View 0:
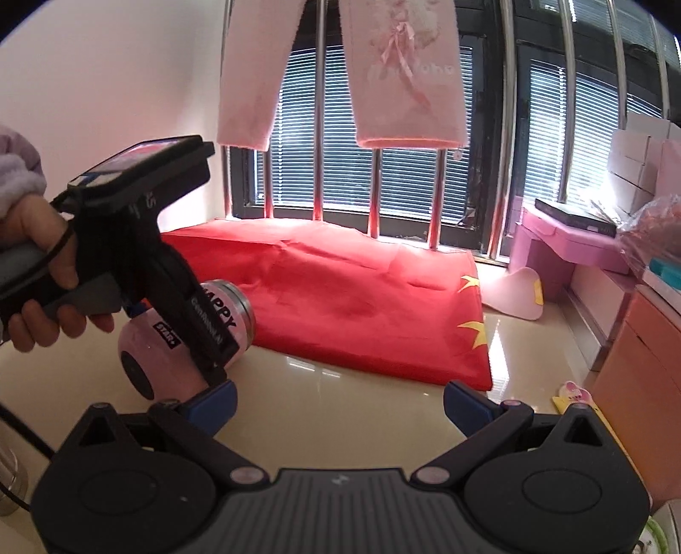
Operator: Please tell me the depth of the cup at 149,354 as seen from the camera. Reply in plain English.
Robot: About 0.191m.
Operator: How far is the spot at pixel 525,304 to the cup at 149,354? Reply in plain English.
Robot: It comes to 0.457m.
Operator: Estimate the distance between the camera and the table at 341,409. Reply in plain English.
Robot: Roughly 0.251m from the viewpoint.
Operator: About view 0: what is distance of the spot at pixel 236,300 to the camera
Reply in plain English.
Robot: It's 0.269m away.
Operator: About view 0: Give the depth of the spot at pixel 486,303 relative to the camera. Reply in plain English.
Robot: Close to 0.421m.
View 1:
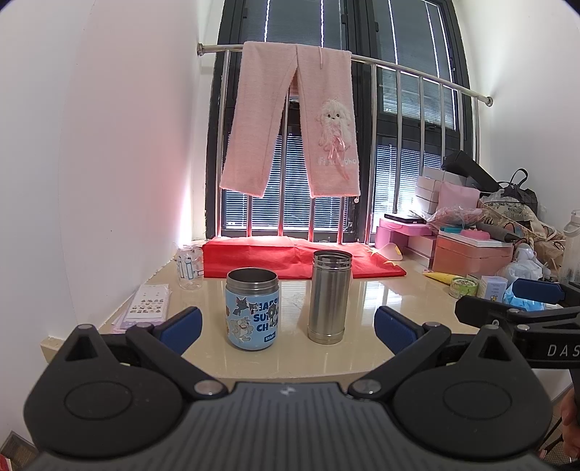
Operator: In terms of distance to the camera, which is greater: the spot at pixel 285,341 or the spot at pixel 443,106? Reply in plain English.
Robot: The spot at pixel 443,106, I'd say.
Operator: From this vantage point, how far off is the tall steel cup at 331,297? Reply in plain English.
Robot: About 0.406m from the camera.
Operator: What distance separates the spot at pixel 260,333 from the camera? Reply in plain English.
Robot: Somewhere near 0.376m.
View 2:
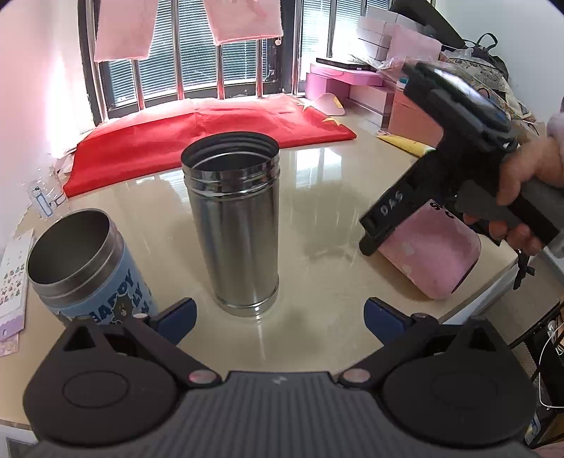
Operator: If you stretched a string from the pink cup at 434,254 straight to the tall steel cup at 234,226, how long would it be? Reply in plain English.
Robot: Estimated: 0.175m.
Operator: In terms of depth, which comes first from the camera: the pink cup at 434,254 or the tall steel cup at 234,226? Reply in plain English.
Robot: The tall steel cup, I think.
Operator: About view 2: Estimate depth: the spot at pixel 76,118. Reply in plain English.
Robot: Its depth is about 0.636m.
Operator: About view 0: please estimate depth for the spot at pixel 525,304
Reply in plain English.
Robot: 0.406m, roughly.
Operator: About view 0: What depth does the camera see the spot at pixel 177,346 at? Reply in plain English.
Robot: It's roughly 0.200m from the lens.
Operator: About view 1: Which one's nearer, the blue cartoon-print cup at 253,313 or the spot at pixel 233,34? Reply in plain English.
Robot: the blue cartoon-print cup at 253,313
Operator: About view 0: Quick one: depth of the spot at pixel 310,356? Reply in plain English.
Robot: 0.316m, roughly.
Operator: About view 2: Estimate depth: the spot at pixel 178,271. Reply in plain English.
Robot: It's about 0.268m away.
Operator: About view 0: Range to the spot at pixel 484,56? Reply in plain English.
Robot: Approximately 0.462m.
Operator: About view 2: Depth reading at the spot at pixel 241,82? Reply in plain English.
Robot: Estimated at 0.786m.
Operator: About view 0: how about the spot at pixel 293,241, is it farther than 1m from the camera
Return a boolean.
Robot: False
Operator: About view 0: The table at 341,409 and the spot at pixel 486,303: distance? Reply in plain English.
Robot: Just about 0.282m.
